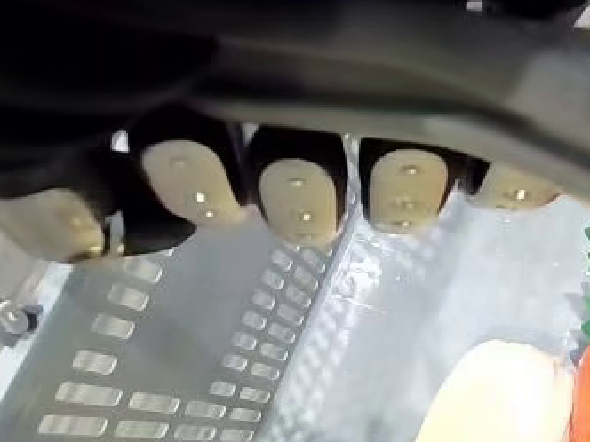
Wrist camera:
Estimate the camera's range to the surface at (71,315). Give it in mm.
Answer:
225 millimetres
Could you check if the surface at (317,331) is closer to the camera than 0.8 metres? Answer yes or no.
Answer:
yes
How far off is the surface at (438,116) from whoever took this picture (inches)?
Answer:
2.7 inches
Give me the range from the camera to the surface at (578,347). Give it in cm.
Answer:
27.6 centimetres
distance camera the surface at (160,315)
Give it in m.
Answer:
0.269 metres
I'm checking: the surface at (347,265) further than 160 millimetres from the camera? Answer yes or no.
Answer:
yes
